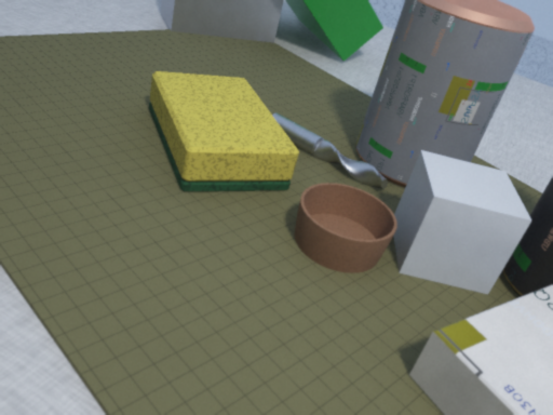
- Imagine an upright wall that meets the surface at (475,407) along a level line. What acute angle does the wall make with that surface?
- 0 deg.
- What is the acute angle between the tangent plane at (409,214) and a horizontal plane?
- 90 deg.
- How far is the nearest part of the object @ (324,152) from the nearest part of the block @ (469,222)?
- 25 mm.
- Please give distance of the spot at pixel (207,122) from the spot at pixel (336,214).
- 86 mm.
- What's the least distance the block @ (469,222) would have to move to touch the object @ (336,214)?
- 7 mm.
